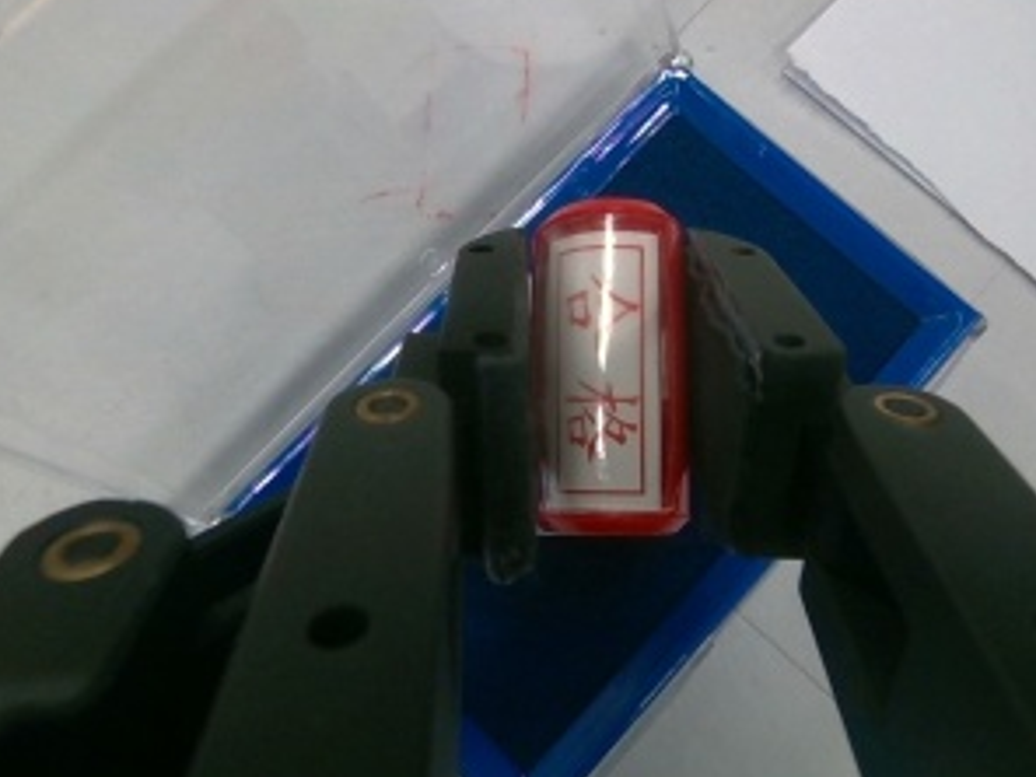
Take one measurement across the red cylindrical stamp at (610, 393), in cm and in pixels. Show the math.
Real size ≈ 4.7 cm
Edges: (606, 197), (613, 533)
Size in pixels = √((613 − 606)² + (533 − 197)²) = 336 px
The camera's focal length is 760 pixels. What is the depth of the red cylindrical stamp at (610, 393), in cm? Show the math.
Depth = focal length × real size / size in pixels = 760 × 4.7 / 336 = 10.6 cm
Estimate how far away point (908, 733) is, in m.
0.063
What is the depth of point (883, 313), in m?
0.153
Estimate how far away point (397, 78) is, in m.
0.179
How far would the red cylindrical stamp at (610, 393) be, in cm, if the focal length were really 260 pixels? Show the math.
Depth = focal length × real size / size in pixels = 260 × 4.7 / 336 = 3.6 cm
